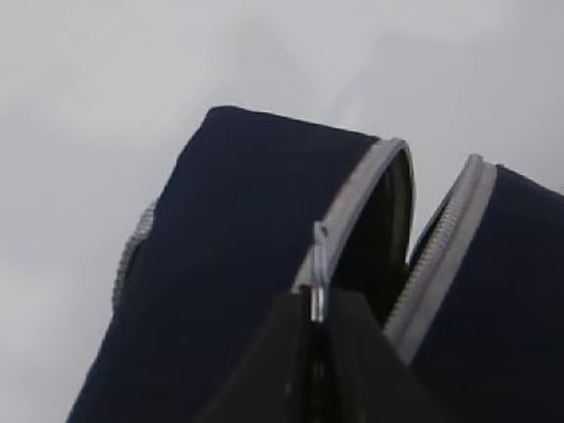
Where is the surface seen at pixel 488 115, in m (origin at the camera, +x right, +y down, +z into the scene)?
(0.127, -0.059, 0.432)

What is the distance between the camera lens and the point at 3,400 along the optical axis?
421mm

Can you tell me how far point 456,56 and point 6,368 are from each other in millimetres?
335

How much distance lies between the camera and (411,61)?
465mm

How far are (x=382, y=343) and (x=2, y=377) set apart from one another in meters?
0.38

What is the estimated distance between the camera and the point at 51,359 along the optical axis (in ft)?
1.40

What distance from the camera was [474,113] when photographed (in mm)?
435

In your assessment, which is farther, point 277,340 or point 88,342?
point 88,342

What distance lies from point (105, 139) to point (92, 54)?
0.08m

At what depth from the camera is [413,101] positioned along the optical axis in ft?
1.48

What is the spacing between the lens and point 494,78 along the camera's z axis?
44.4 cm

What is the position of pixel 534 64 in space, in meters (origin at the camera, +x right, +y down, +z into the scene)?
(0.159, -0.092, 0.441)

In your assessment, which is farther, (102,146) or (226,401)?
(102,146)

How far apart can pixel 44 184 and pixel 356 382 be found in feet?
1.42

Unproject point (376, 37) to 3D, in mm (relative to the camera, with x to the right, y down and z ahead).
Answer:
(65, -119, 482)

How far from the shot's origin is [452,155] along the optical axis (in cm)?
42.5

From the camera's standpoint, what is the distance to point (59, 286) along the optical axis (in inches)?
17.58

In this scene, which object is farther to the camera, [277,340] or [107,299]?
[107,299]

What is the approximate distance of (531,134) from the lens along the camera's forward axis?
1.375ft

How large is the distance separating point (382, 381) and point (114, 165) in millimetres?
413

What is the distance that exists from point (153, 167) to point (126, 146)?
2.8cm
